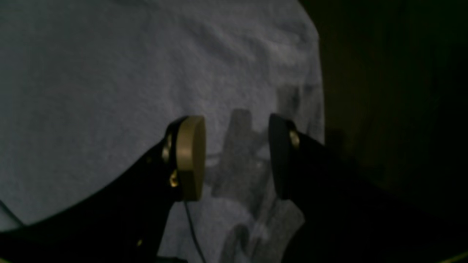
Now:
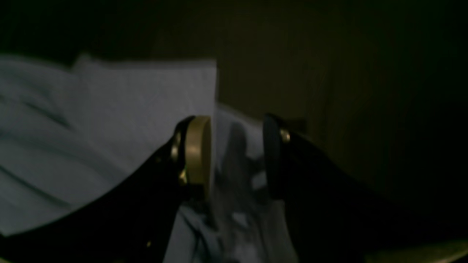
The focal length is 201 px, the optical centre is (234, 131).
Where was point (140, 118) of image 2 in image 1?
[119, 164]
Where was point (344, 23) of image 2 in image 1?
[380, 71]
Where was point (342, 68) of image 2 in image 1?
[366, 131]
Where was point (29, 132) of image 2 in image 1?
out of view
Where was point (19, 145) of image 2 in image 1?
out of view
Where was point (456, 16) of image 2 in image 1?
out of view
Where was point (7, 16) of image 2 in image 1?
out of view
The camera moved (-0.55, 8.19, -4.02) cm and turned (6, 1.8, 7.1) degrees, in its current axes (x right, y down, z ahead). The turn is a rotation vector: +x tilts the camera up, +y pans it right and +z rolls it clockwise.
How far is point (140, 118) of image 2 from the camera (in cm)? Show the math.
Match in image 1: (119, 164)
Lens distortion: small
With the camera's turn undone = (119, 164) rotated by (-6, -1.8, -7.1) degrees = (114, 202)
Parallax in y = 202 − 118 = 84 px
Pixels from centre = 202 − 131 = 71 px
Depth = (focal length × move down − pixels from centre × move ahead) / parallax = (201 × 8.19 − 71 × (-4.02)) / 84 = (1646.19 − (-285.42)) / 84 = 1931.61 / 84 = 23.0 cm
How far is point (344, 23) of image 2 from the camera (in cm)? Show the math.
Match in image 1: (380, 71)
Lens distortion: small
With the camera's turn undone = (380, 71) rotated by (-6, -1.8, -7.1) degrees = (360, 78)
Parallax in y = 78 − 23 = 55 px
Pixels from centre = 78 − 131 = -53 px
Depth = (focal length × move down − pixels from centre × move ahead) / parallax = (201 × 8.19 − (-53) × (-4.02)) / 55 = (1646.19 − 213.06) / 55 = 1433.13 / 55 = 26.1 cm
